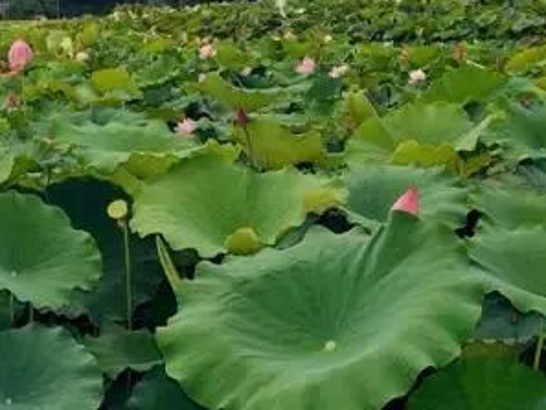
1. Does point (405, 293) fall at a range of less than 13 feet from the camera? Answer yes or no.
Yes.
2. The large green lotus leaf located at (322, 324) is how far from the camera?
10.1 feet.
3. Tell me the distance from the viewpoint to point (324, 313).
10.1 feet.
